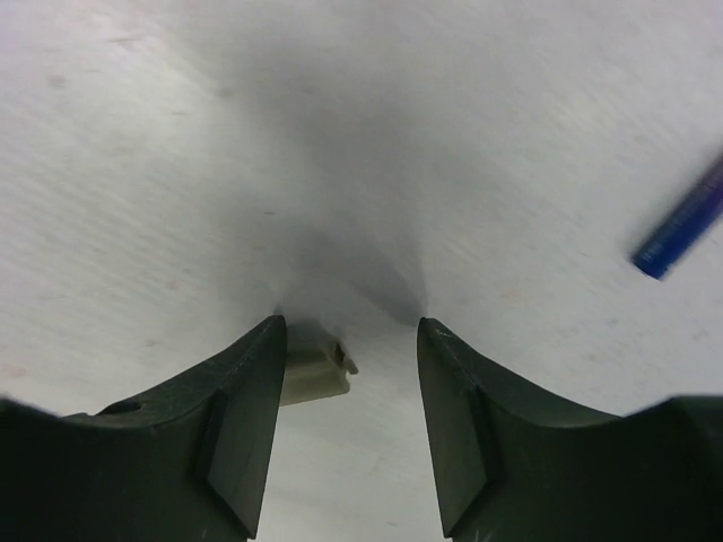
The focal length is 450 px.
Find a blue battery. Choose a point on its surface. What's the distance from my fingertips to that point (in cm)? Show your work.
Where the fingertips would meet: pixel (350, 325), depth ≈ 14.9 cm
Blue battery: pixel (698, 211), depth ≈ 13.0 cm
Forward = object depth - fingertip depth = 13.0 - 14.9 = -1.9 cm
Right of the fingertips ≈ 10.3 cm
Down from the fingertips ≈ -3.6 cm
Total distance = sqrt(forward^2 + right^2 + down^2) = sqrt((-1.9)^2 + 10.3^2 + (-3.6)^2) = 11.1 cm
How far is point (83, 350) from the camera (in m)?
0.153
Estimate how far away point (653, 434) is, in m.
0.036
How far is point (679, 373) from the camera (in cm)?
17.8
